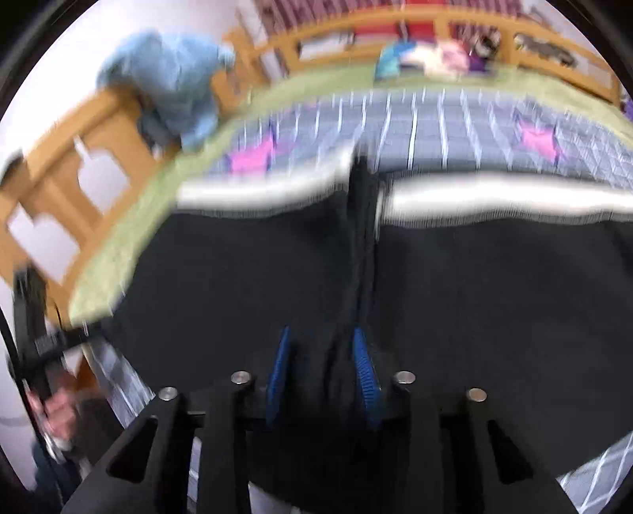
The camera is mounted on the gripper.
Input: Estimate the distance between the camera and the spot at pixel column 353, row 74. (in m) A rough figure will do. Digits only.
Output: 0.64
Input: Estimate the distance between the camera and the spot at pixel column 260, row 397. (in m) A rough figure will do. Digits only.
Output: 0.07
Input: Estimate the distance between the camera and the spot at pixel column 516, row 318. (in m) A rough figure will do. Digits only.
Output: 0.12
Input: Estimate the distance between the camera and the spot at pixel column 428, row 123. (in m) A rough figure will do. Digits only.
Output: 0.29
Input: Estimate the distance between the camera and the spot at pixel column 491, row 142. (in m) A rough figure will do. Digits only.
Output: 0.23
